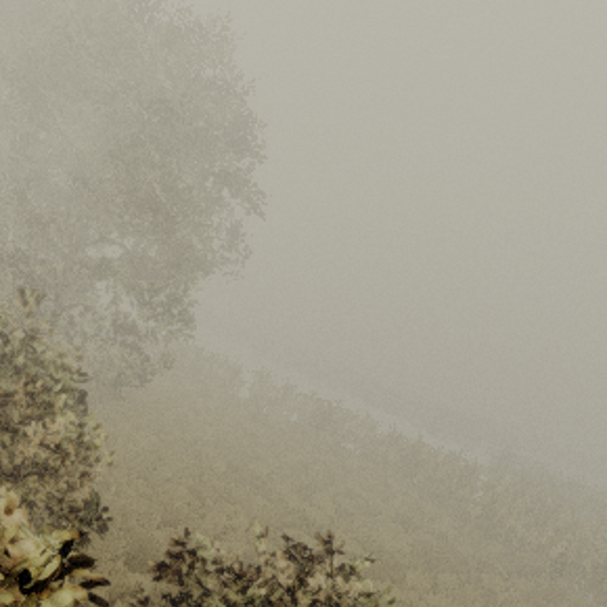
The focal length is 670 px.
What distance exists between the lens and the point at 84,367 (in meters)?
22.3

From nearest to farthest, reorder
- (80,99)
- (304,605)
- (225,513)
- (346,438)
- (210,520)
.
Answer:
1. (304,605)
2. (210,520)
3. (225,513)
4. (80,99)
5. (346,438)

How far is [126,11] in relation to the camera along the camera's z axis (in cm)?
1856

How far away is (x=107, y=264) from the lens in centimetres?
1747

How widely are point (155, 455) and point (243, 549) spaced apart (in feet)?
15.8

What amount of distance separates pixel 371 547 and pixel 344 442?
53.6ft

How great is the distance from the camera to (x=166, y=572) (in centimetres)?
656

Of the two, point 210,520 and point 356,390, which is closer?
point 210,520

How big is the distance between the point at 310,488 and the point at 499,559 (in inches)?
221

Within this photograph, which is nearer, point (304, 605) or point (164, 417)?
point (304, 605)

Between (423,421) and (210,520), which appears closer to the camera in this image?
(210,520)

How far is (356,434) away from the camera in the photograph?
3048 centimetres

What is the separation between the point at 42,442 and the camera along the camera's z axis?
286 inches

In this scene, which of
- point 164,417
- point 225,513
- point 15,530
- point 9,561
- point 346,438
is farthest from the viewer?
point 346,438

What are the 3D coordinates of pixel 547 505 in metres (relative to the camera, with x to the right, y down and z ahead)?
(8.51, 7.33, 25.98)

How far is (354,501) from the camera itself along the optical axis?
20110 mm

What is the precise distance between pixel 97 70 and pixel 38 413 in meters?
13.2

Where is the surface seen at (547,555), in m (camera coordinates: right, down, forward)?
(6.90, 7.42, 21.05)

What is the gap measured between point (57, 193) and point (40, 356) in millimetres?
13755

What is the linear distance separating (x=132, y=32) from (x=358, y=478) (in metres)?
15.9

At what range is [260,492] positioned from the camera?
1768 cm
